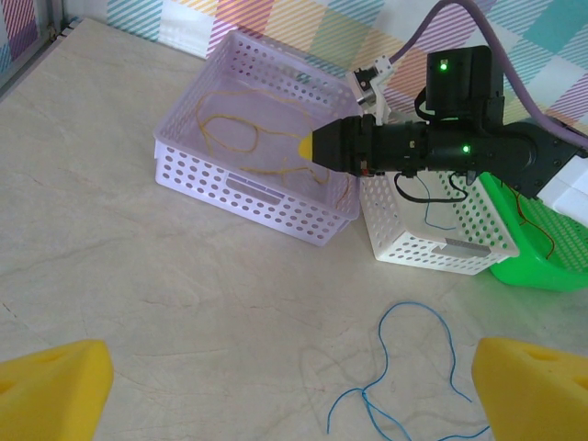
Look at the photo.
Along the optical axis, what's the offset from the table at pixel <138, 303> to the purple basket at pixel <239, 188>, in m? Just the number. 0.071
Please identify which of the spot at pixel <169, 399> and the spot at pixel <287, 102> is nearest the camera. spot at pixel <169, 399>
Which sits closer to the camera, the spot at pixel <437, 404> or the spot at pixel <194, 119>, in this frame? spot at pixel <437, 404>
Tell me how far into the scene the spot at pixel <374, 378> sits, measured from the camera. In m, please. Just the number. 0.403
